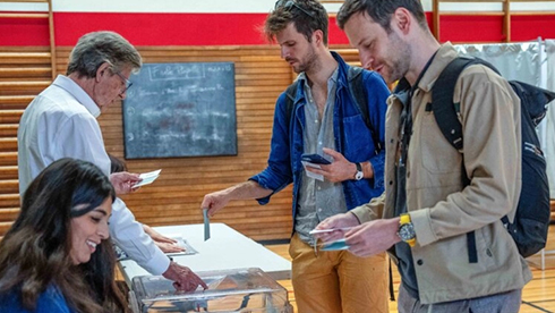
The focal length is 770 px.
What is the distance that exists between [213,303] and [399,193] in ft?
2.84

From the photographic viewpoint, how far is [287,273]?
300 cm

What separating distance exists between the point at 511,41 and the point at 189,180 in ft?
12.8

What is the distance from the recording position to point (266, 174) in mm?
3063

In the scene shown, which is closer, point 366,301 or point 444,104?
point 444,104

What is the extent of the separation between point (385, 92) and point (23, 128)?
129cm

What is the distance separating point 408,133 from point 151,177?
1.68 metres

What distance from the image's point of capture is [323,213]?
2753mm

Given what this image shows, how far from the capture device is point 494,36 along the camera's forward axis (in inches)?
341

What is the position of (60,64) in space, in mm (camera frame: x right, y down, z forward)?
(-2130, -906, 7663)

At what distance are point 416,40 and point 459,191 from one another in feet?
1.24

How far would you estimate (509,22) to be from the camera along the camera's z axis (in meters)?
8.56

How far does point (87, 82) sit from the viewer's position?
2.78 meters

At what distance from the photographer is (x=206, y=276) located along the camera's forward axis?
2.88 metres

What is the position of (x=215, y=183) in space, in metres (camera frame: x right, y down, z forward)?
(-0.65, 0.28, 8.13)

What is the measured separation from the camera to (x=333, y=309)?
281 centimetres

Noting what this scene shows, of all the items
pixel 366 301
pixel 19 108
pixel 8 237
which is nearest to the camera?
pixel 8 237

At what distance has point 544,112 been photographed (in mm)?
1856

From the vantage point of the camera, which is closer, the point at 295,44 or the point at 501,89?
the point at 501,89

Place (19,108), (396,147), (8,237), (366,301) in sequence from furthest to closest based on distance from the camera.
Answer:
1. (19,108)
2. (366,301)
3. (396,147)
4. (8,237)

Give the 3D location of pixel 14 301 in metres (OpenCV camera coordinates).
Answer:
(-0.51, 0.28, 1.50)

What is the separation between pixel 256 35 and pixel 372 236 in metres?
6.52

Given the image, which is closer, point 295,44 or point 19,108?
point 295,44
